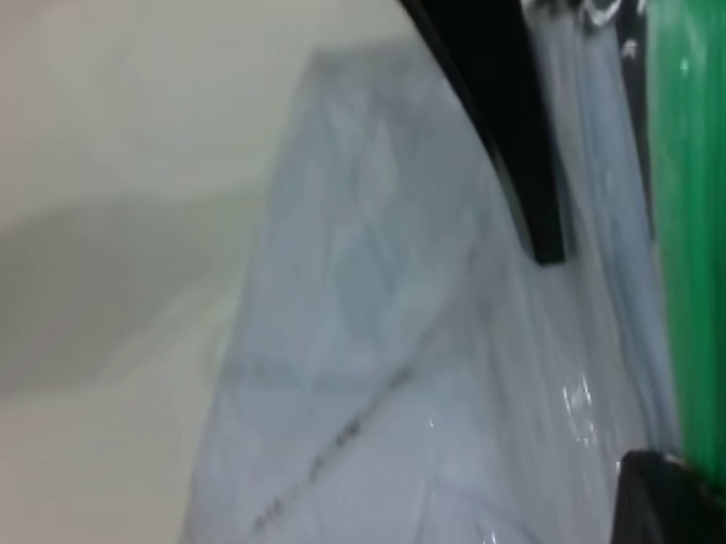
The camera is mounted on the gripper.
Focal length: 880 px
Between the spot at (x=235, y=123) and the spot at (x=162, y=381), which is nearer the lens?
The spot at (x=162, y=381)
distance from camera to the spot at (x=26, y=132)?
0.492m
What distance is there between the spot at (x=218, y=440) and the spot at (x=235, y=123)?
0.172m
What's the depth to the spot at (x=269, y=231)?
0.385m
